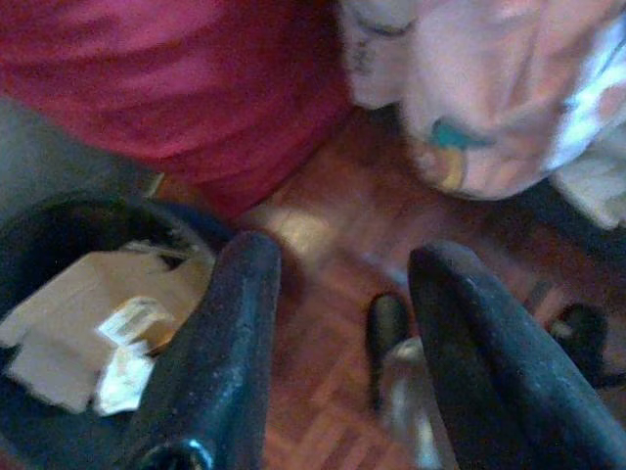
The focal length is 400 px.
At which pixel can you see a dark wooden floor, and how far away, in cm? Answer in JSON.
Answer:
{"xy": [333, 224], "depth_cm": 63.6}

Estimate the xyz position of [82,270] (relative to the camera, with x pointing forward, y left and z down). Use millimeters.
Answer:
(459, 268, 38)

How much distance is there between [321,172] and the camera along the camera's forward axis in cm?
63.9

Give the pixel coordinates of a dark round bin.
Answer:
[59,224]

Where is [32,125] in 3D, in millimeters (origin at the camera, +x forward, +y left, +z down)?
(409, 291, -116)

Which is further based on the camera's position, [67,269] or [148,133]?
[67,269]

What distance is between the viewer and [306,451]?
61.6 cm

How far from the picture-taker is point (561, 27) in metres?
0.19

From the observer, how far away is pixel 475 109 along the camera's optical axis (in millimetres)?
255

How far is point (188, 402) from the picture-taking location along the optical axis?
5.5cm

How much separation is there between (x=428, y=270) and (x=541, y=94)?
177 millimetres

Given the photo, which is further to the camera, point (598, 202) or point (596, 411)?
point (598, 202)

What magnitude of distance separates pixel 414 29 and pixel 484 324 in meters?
0.25

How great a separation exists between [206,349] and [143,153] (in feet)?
1.14

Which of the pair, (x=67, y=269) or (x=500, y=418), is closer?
(x=500, y=418)

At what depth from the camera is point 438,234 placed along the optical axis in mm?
623

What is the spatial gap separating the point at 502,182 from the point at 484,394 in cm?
24.5

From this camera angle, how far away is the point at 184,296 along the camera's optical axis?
45.6cm

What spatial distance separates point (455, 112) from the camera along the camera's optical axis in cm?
27.2
